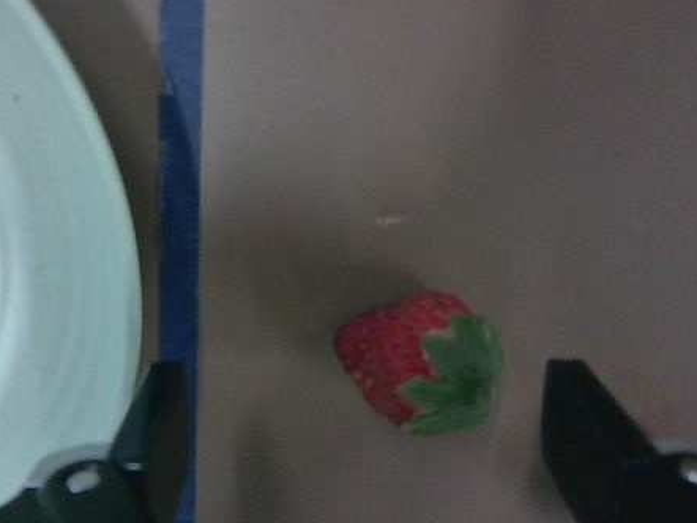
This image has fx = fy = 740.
Hey, how wide's the strawberry at 423,358?
[1] 0.017 m [2] 0.033 m
=> 2
What's the depth to the strawberry at 423,358?
[1] 0.568 m [2] 0.156 m [3] 0.298 m
=> 2
